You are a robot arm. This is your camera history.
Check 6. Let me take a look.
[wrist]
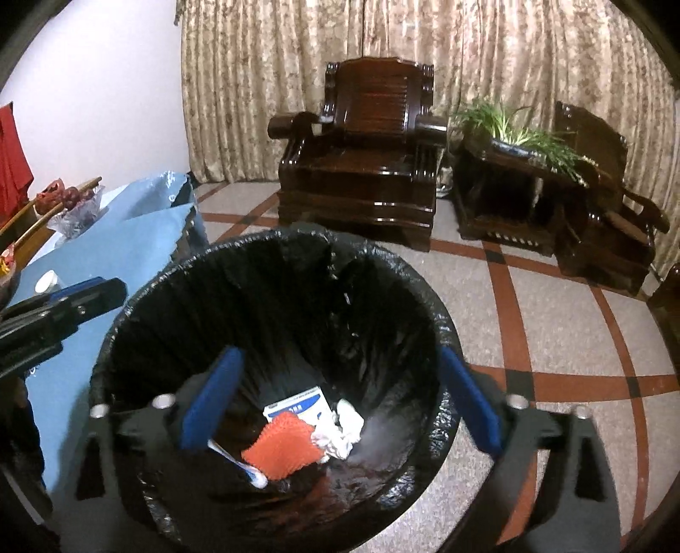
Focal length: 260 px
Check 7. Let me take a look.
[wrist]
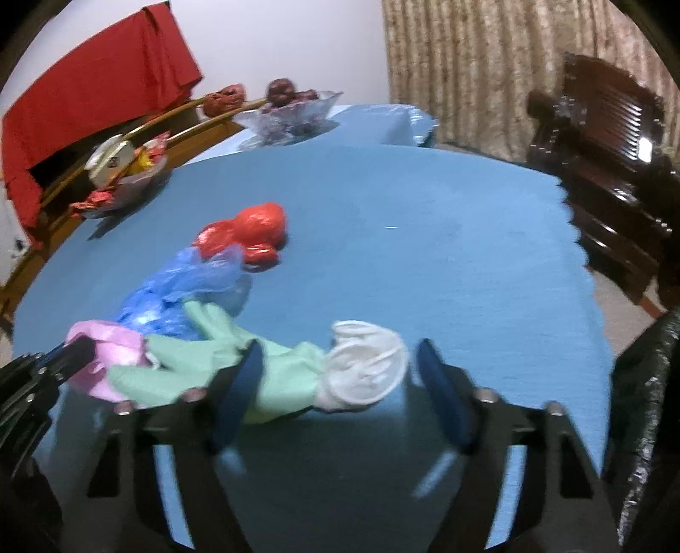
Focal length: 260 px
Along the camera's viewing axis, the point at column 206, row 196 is 0.362 meters out.
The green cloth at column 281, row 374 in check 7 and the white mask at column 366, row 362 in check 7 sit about 0.040 meters from each other.
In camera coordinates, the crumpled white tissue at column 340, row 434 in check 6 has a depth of 0.321 meters.
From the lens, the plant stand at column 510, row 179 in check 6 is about 1.146 meters away.
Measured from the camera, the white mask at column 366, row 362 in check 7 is 0.113 meters away.
